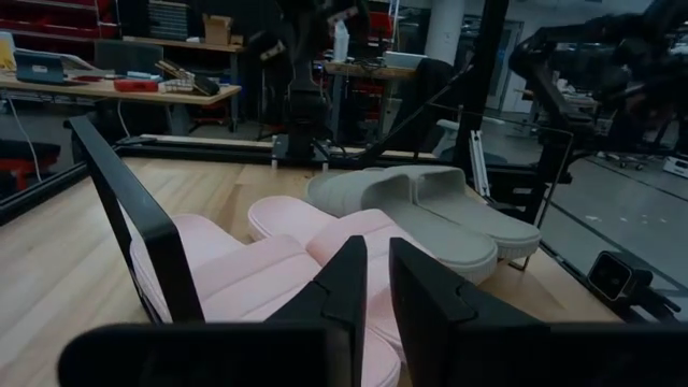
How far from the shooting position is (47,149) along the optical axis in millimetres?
2312

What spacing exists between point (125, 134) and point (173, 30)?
9.908 feet

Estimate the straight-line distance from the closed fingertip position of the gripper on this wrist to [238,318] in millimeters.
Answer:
128

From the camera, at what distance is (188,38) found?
15.302 feet

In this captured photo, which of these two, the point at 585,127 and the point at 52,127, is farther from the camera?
the point at 52,127

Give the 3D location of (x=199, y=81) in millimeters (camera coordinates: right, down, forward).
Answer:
(-868, -682, 2046)

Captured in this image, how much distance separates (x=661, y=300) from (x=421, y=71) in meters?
2.102

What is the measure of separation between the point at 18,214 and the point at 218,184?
26.9 centimetres

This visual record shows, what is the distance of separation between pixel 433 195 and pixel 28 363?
41.8cm

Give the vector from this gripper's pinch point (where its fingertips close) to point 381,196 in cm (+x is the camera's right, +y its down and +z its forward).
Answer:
(2.9, -2.0, 27.9)

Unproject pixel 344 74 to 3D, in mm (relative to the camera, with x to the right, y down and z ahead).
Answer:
(-13, -873, 2489)

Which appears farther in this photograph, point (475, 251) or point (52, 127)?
point (52, 127)

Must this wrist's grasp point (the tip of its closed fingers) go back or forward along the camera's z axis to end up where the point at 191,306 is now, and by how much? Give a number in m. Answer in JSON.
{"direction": "forward", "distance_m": 0.026}

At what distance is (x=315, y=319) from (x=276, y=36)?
1.831 feet

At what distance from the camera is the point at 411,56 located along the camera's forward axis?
8.096 feet

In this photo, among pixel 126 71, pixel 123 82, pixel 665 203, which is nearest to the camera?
pixel 123 82

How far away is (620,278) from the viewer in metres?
0.384

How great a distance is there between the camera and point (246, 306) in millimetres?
207

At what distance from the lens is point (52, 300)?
32.4 cm

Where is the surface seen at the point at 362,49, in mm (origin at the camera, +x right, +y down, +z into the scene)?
(136, -1211, 2866)

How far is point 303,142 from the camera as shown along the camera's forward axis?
0.746 meters

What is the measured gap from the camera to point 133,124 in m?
2.344

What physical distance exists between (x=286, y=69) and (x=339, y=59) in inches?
83.84

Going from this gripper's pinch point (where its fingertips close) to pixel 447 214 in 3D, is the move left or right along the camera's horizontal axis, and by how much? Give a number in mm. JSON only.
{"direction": "right", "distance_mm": 110}

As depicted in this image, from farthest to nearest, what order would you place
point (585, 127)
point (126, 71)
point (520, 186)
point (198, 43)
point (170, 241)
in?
1. point (198, 43)
2. point (126, 71)
3. point (520, 186)
4. point (585, 127)
5. point (170, 241)

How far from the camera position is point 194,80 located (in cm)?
203.8

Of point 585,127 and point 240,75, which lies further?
point 240,75
